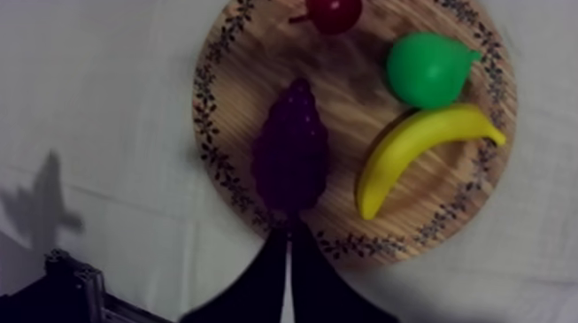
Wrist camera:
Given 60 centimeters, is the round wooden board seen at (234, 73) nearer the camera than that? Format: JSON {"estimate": true}
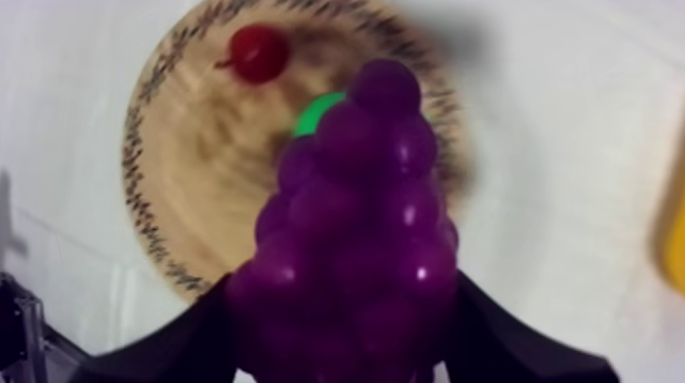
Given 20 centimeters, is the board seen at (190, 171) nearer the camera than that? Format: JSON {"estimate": false}
